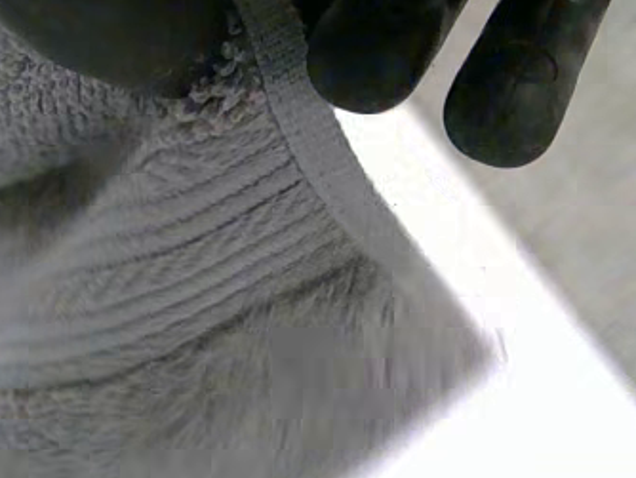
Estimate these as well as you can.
Are the camera and the spot at pixel column 612, row 79 separated by more than 30 cm? yes
The spot at pixel column 596, row 84 is how far from the camera? Use centimetres. Reply in plain English. The depth of the spot at pixel column 596, row 84 is 58.0 cm.
Nearer to camera: the spot at pixel column 608, row 168, or the spot at pixel column 534, row 467? Reply in plain English. Of the two, the spot at pixel column 608, row 168 and the spot at pixel column 534, row 467, the one nearest the camera is the spot at pixel column 534, row 467.
Distance of the spot at pixel column 442, row 172 from the lens? Use centimetres. Reply in plain English. The picture puts the spot at pixel column 442, row 172 at a depth of 62.4 cm.
Please give distance of the spot at pixel column 612, row 79 from the spot at pixel column 526, row 237. Use centimetres. Reply in plain English. From the spot at pixel column 612, row 79 to the spot at pixel column 526, row 237 it is 14.4 cm.
Please estimate how far the spot at pixel column 596, row 84 lies from the spot at pixel column 534, row 467. Use centimetres. Reply in plain English. The spot at pixel column 596, row 84 and the spot at pixel column 534, row 467 are 28.7 cm apart.
the spot at pixel column 526, row 237 further than 130 cm from cam no
Please estimate how far the spot at pixel column 566, row 418 lies from the spot at pixel column 442, row 172. Use centimetres. Reply in plain English. The distance separating the spot at pixel column 566, row 418 and the spot at pixel column 442, row 172 is roughly 20.8 cm.
